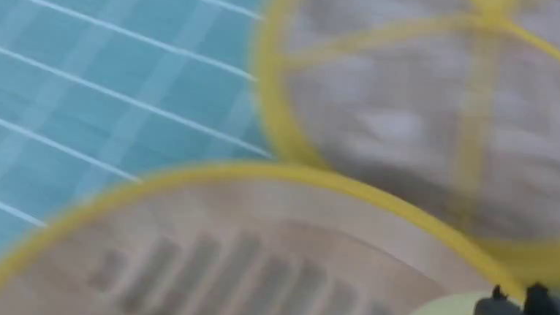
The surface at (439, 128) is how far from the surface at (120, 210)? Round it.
Best guess: 0.15 meters.
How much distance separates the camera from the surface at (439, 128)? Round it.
Roughly 0.32 meters from the viewpoint.
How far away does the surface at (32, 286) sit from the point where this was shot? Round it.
It's roughly 0.26 meters from the lens.
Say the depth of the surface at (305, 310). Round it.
It's roughly 0.28 meters from the lens.
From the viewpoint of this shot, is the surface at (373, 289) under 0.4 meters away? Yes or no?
yes
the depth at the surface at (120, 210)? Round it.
Maybe 0.27 meters.
